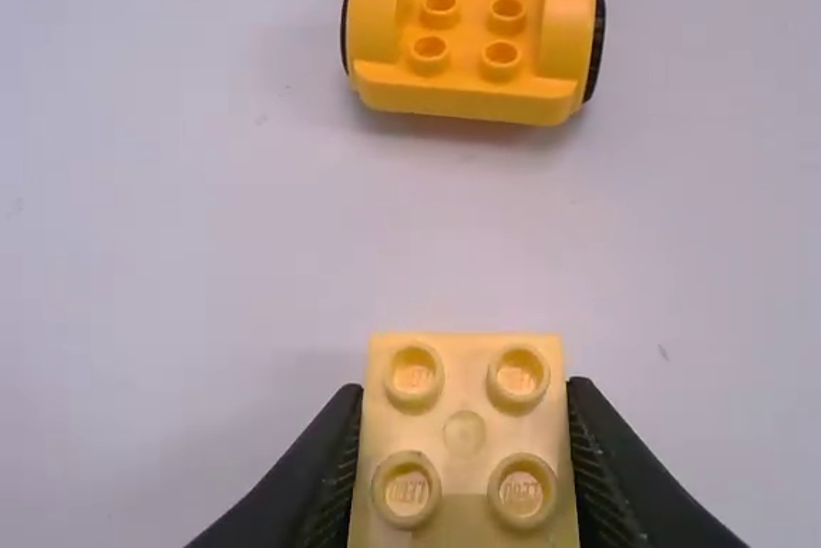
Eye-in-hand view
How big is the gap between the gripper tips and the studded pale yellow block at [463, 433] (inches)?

0.4

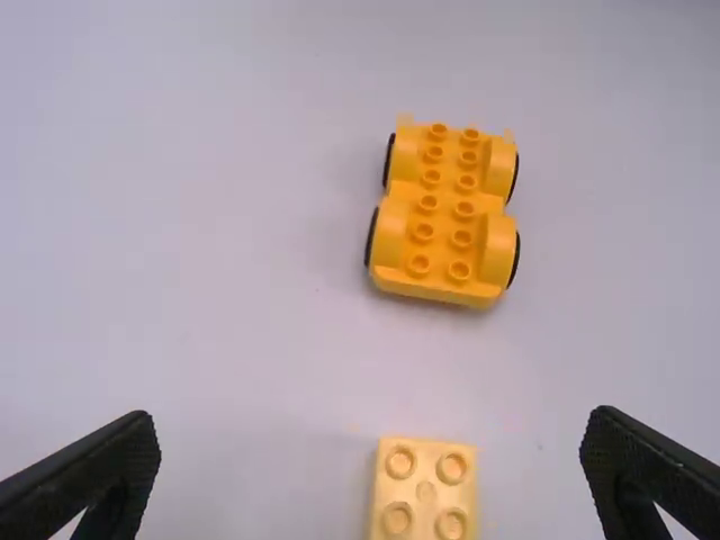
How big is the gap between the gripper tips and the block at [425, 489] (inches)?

2.2

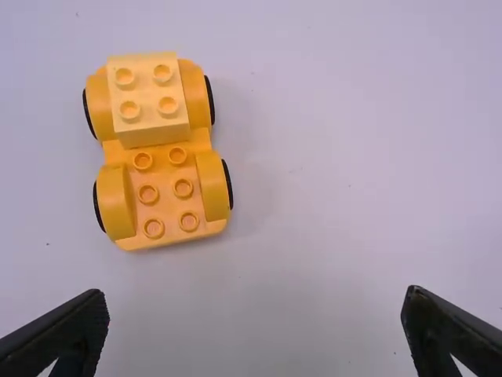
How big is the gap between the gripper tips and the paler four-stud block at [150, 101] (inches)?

3.8

